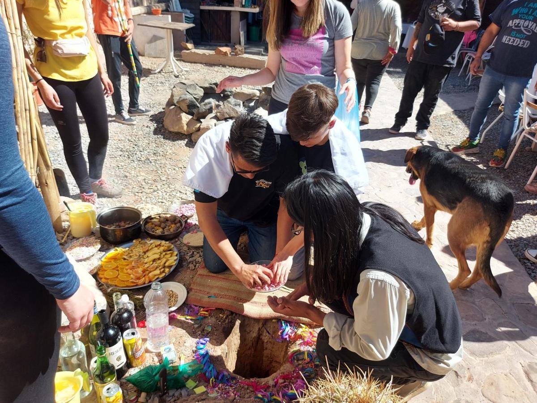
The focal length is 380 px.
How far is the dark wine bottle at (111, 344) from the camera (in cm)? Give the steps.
Edges: (101, 309), (118, 379)
Real span ~ 39.4 cm
Span in the image = sqrt((118 - 101)**2 + (379 - 309)**2) = 72 px
Depth = focal length * real span / span in the image = 380 * 39.4 / 72 = 207.9 cm
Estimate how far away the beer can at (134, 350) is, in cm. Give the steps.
Edges: (129, 329), (139, 366)
Real span ~ 22.7 cm
Span in the image = sqrt((139 - 129)**2 + (366 - 329)**2) = 38 px
Depth = focal length * real span / span in the image = 380 * 22.7 / 38 = 227.0 cm
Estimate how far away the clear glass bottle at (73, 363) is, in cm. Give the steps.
Edges: (70, 332), (81, 398)
Real span ~ 37.3 cm
Span in the image = sqrt((81 - 70)**2 + (398 - 332)**2) = 67 px
Depth = focal length * real span / span in the image = 380 * 37.3 / 67 = 211.6 cm
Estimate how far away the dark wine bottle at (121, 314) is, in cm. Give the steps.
Edges: (120, 296), (135, 328)
Real span ~ 20.8 cm
Span in the image = sqrt((135 - 120)**2 + (328 - 296)**2) = 35 px
Depth = focal length * real span / span in the image = 380 * 20.8 / 35 = 225.8 cm
